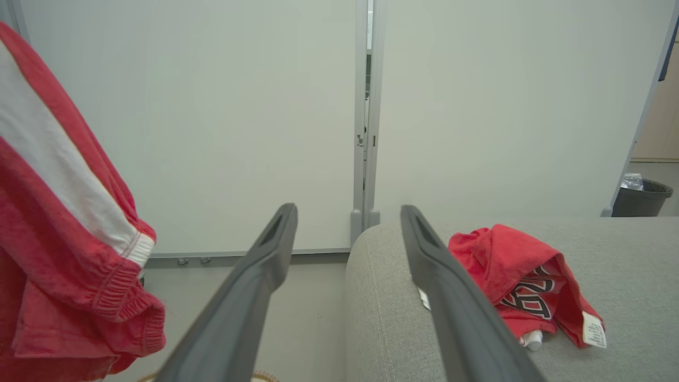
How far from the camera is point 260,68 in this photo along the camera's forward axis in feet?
2.49

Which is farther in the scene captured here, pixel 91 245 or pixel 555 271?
pixel 555 271

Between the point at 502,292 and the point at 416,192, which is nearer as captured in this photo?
the point at 502,292

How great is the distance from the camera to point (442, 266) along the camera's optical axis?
7.6 cm

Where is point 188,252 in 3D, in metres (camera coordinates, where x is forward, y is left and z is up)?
(0.949, 0.553, -0.227)

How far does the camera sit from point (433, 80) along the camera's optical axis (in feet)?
2.60

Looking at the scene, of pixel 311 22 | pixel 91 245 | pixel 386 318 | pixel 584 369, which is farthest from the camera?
pixel 311 22

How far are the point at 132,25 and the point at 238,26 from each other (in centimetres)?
29.8

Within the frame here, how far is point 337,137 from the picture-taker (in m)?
0.84

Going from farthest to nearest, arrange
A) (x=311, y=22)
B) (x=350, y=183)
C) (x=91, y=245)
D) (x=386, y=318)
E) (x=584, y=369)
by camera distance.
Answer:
(x=350, y=183) > (x=311, y=22) > (x=386, y=318) > (x=584, y=369) > (x=91, y=245)

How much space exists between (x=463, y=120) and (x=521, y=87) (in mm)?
206

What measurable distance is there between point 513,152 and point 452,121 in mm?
251

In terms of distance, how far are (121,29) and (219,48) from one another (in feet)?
0.91

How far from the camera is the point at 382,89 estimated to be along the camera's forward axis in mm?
796

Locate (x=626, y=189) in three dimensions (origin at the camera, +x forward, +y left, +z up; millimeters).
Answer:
(945, -1112, 7)

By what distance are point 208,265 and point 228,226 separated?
0.22 m

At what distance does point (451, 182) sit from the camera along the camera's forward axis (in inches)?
35.48

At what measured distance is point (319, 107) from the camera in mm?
806

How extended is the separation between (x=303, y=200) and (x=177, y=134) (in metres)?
0.45

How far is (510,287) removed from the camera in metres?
0.26

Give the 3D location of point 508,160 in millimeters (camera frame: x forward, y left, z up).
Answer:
(883, -587, 106)

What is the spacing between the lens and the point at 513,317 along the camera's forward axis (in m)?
0.27

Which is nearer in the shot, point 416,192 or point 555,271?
point 555,271
